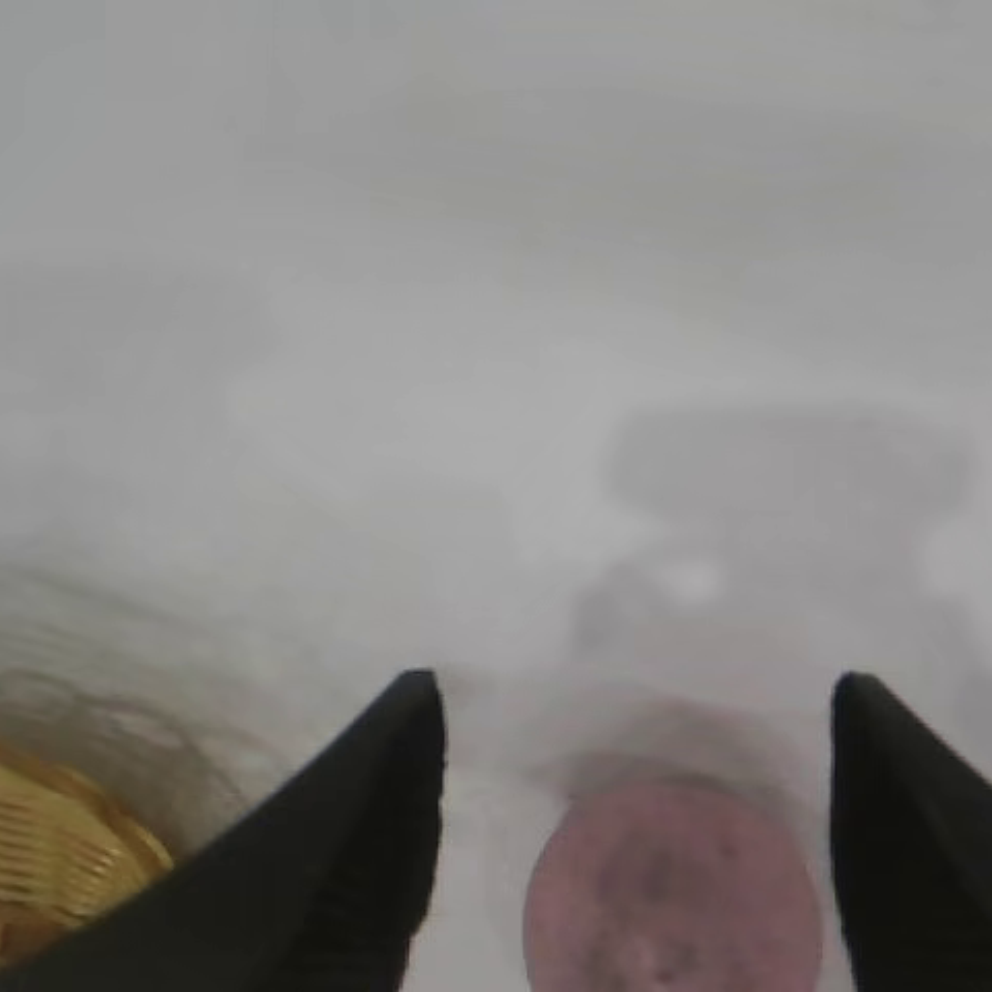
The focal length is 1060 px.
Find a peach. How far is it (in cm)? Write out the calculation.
Location: (674, 895)
Endpoints: (530, 884), (815, 884)
Apparent size = 815 - 530 = 285 px
Actual size: about 6.1 cm
Depth = focal length * actual size / apparent size = 1060 * 6.1 / 285 = 22.7 cm
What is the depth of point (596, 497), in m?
0.253
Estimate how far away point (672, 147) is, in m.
0.260
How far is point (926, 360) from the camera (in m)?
0.245
